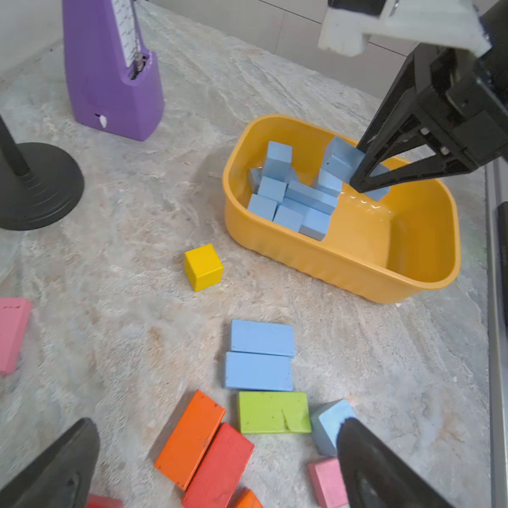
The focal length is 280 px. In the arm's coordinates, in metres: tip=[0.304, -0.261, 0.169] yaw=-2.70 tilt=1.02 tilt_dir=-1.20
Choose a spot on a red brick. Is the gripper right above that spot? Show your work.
Red brick: pixel (220, 466)
Spot straight below the gripper: (200, 439)
Offset right in the picture ≈ 0.016 m
Offset up in the picture ≈ -0.015 m
Picture right, in the arm's axes = (cos(yaw), sin(yaw)) = (cos(-2.70), sin(-2.70)) = (-0.904, -0.427)
Picture up, in the arm's axes = (-sin(yaw), cos(yaw)) = (0.427, -0.904)
Move = offset right · picture right + offset up · picture up = 0.016 · (-0.904, -0.427) + (-0.015) · (0.427, -0.904) = (-0.021, 0.007) m
Target = tip + move = (0.304, -0.261) + (-0.021, 0.007) = (0.283, -0.254) m
Distance to move = √((-0.021)² + 0.007²) = 0.022 m
Lined up (within 0.02 m)? 0.022 ≥ 0.02, so no
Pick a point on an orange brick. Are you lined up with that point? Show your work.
Orange brick: pixel (189, 439)
Spot straight below the gripper: (200, 439)
Offset right in the picture ≈ -0.009 m
Offset up in the picture ≈ 0.001 m
Picture right, in the arm's axes = (cos(yaw), sin(yaw)) = (cos(-2.70), sin(-2.70)) = (-0.904, -0.427)
Picture up, in the arm's axes = (-sin(yaw), cos(yaw)) = (0.427, -0.904)
Move = offset right · picture right + offset up · picture up = -0.009 · (-0.904, -0.427) + 0.001 · (0.427, -0.904) = (0.009, 0.003) m
Target = tip + move = (0.304, -0.261) + (0.009, 0.003) = (0.313, -0.258) m
Distance to move = √(0.009² + 0.003²) = 0.009 m
Lined up (within 0.02 m)? 0.009 < 0.02, so yes
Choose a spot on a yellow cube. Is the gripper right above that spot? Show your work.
Yellow cube: pixel (203, 267)
Spot straight below the gripper: (200, 439)
Offset right in the picture ≈ -0.003 m
Offset up in the picture ≈ 0.130 m
Picture right, in the arm's axes = (cos(yaw), sin(yaw)) = (cos(-2.70), sin(-2.70)) = (-0.904, -0.427)
Picture up, in the arm's axes = (-sin(yaw), cos(yaw)) = (0.427, -0.904)
Move = offset right · picture right + offset up · picture up = -0.003 · (-0.904, -0.427) + 0.130 · (0.427, -0.904) = (0.058, -0.116) m
Target = tip + move = (0.304, -0.261) + (0.058, -0.116) = (0.362, -0.377) m
Distance to move = √(0.058² + (-0.116)²) = 0.130 m
Lined up (within 0.02 m)? 0.130 ≥ 0.02, so no
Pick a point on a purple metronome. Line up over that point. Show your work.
Purple metronome: pixel (110, 78)
Spot straight below the gripper: (200, 439)
Offset right in the picture ≈ -0.114 m
Offset up in the picture ≈ 0.321 m
Picture right, in the arm's axes = (cos(yaw), sin(yaw)) = (cos(-2.70), sin(-2.70)) = (-0.904, -0.427)
Picture up, in the arm's axes = (-sin(yaw), cos(yaw)) = (0.427, -0.904)
Move = offset right · picture right + offset up · picture up = -0.114 · (-0.904, -0.427) + 0.321 · (0.427, -0.904) = (0.240, -0.242) m
Target = tip + move = (0.304, -0.261) + (0.240, -0.242) = (0.544, -0.503) m
Distance to move = √(0.240² + (-0.242)²) = 0.341 m
Lined up to begin with (within 0.02 m)? 0.341 ≥ 0.02, so no
